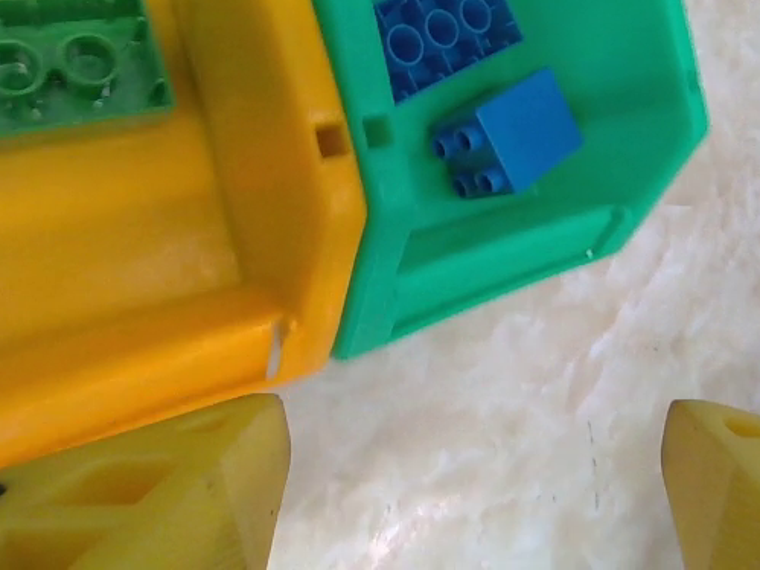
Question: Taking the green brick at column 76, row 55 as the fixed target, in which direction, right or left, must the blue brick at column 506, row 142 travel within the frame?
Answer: Left.

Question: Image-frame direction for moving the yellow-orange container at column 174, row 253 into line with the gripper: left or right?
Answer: Right.

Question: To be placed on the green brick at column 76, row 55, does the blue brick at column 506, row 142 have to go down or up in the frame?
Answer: Up.

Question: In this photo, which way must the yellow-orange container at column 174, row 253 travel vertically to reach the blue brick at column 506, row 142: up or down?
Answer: Up.

